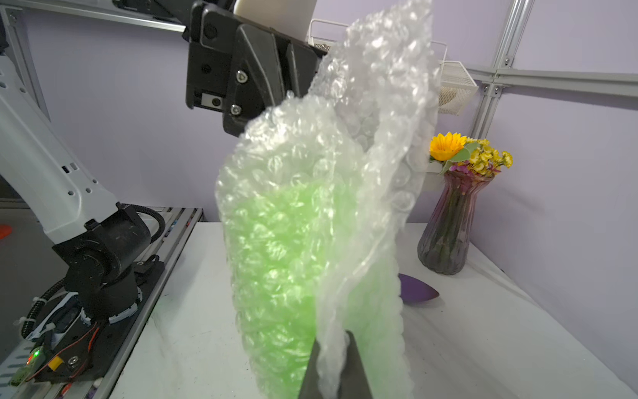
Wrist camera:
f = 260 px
Under 700 millimeters from the camera, the purple vase located at [451, 222]?
yep

What depth does the camera see the surface at [523, 132] at? Roughly is fine. Tell me briefly.
Its depth is about 575 millimeters.

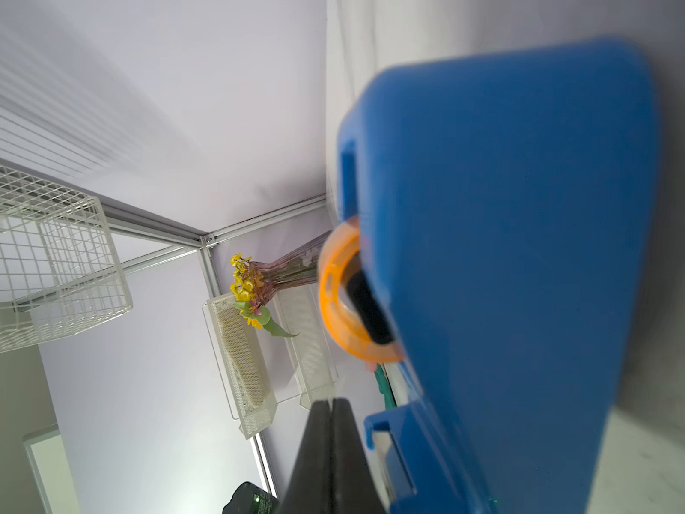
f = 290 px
Under 800 millimeters from the camera, the surface at [287, 87]?
yep

What depth does the camera see the surface at [206, 431] at? Roughly is fine. Tell me briefly.
Its depth is about 831 millimeters.

